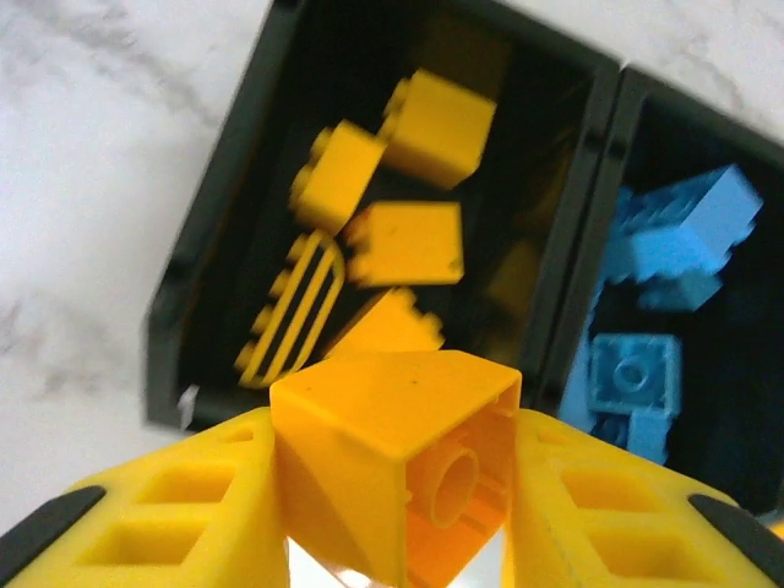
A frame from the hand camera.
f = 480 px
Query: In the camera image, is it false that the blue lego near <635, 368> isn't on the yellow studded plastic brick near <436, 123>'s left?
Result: No
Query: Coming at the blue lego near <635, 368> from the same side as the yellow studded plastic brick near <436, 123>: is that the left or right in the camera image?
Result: Left
